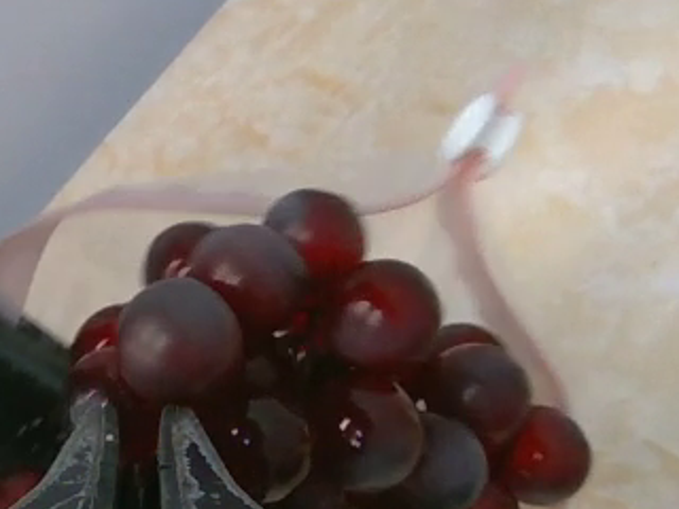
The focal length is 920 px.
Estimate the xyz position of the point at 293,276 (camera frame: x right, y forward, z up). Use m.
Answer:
(-0.008, 0.160, -0.004)

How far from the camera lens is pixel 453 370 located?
17.1cm

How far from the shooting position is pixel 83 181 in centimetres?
65.7

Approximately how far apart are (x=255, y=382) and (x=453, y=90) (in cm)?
39.2

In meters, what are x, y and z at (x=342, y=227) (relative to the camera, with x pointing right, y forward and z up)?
(0.000, 0.170, 0.005)

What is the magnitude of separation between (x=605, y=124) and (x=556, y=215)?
0.170ft

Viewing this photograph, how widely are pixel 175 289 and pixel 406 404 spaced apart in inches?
1.73

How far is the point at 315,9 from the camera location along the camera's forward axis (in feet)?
2.055

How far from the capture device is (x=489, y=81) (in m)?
0.514

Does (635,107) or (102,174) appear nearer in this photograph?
(635,107)

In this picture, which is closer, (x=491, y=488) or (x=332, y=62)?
(x=491, y=488)

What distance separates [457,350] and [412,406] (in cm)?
1.9

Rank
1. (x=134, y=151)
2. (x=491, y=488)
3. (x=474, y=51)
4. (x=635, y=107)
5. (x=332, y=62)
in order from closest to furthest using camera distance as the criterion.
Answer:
(x=491, y=488), (x=635, y=107), (x=474, y=51), (x=332, y=62), (x=134, y=151)

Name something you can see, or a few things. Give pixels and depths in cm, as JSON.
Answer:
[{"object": "dark purple grapes", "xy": [332, 359], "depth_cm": 16.2}, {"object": "zipper strip", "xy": [467, 177], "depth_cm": 46.4}]

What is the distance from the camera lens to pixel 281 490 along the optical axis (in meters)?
0.148

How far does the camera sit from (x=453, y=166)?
470 mm

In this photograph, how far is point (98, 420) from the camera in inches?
5.14

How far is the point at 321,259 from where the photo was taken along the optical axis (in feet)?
0.545
